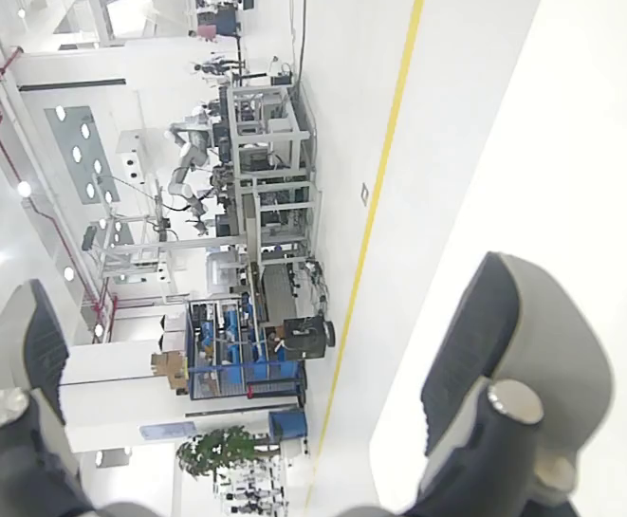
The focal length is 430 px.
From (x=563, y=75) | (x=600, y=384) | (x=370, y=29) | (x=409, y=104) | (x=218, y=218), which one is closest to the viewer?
(x=600, y=384)

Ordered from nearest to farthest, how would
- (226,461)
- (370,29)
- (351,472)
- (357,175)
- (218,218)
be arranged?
(370,29)
(357,175)
(351,472)
(218,218)
(226,461)

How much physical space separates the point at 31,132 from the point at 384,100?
6422mm

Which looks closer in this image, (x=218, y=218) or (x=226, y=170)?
(x=226, y=170)

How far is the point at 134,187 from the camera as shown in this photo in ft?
22.001

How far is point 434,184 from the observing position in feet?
6.616

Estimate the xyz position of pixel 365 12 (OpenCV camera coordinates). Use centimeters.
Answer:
(27.7, -145.7, 255.0)

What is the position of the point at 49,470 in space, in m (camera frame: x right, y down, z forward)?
(-0.045, 0.036, 0.065)

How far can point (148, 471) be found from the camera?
697.6cm

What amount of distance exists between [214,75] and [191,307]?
3718 millimetres

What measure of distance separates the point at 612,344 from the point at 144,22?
7.877 m

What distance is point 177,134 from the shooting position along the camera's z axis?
4.710 m

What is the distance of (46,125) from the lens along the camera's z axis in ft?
20.958

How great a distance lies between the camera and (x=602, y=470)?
311mm

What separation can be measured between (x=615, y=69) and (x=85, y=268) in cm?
813.1

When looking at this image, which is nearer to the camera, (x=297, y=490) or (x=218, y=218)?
(x=218, y=218)

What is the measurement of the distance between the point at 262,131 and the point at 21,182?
4677 millimetres

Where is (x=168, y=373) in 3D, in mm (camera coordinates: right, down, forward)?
(-2066, 1591, 5645)

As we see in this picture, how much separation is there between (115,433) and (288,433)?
244.0 cm

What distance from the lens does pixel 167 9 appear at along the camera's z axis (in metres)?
6.407

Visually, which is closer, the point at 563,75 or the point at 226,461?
the point at 563,75

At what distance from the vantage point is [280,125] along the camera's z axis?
168.89 inches

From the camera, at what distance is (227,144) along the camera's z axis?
13.985ft
